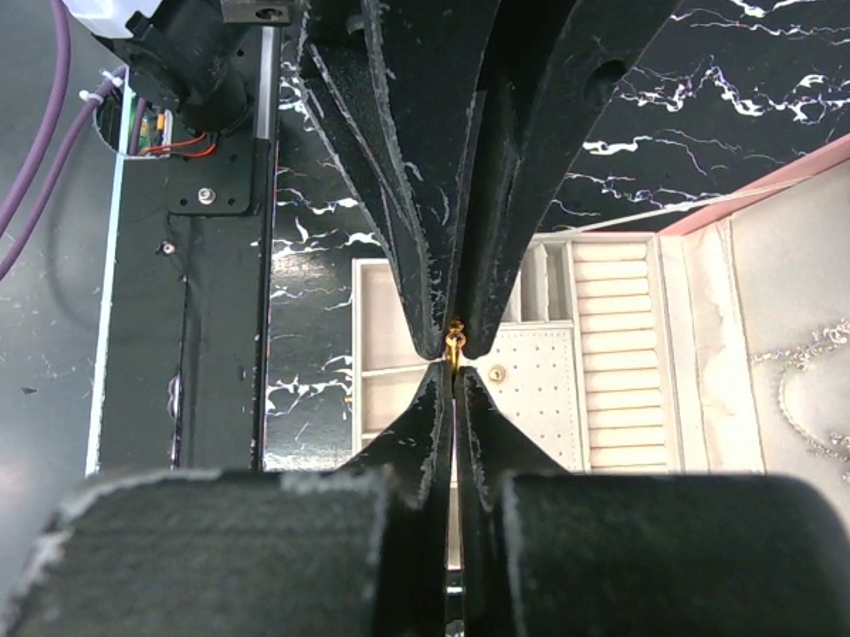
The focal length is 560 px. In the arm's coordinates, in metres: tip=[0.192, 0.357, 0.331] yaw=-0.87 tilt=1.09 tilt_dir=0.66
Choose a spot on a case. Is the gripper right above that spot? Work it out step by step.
Case: at (619, 366)
Spot straight below the gripper: (427, 409)
Offset right in the picture ≈ 0.139 m
Offset up in the picture ≈ 0.028 m
Picture right, in the arm's axes = (cos(yaw), sin(yaw)) = (cos(-0.87), sin(-0.87)) = (0.645, -0.764)
Picture up, in the arm's axes = (-sin(yaw), cos(yaw)) = (0.764, 0.645)
Move = offset right × picture right + offset up × picture up = 0.139 × (0.645, -0.764) + 0.028 × (0.764, 0.645) = (0.111, -0.088) m
Target = tip + move = (0.192, 0.357) + (0.111, -0.088) = (0.303, 0.269) m
Distance to move = √(0.111² + (-0.088)²) = 0.142 m
Lined up (within 0.02 m)? 0.142 ≥ 0.02, so no
